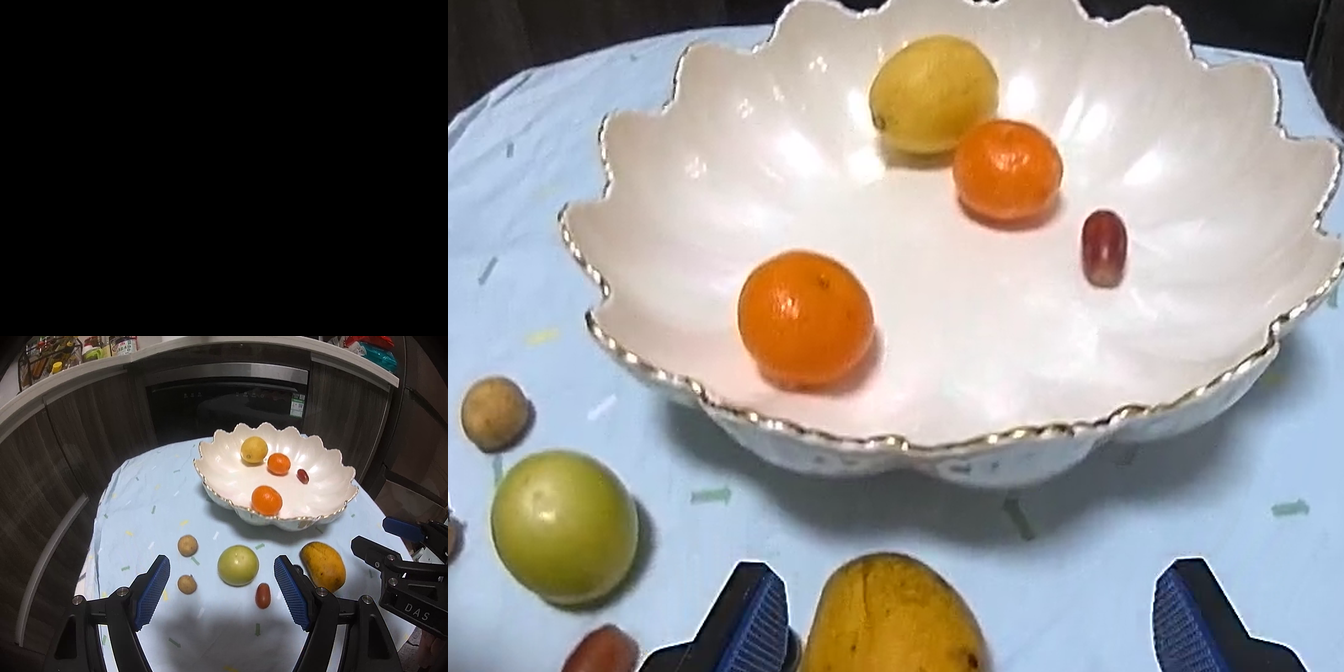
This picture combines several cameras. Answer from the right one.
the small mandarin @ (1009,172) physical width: 4.5 cm.
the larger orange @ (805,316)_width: 4.5 cm.
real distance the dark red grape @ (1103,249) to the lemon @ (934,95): 10.1 cm.
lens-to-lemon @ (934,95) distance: 30.9 cm.
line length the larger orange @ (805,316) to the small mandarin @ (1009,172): 10.7 cm.
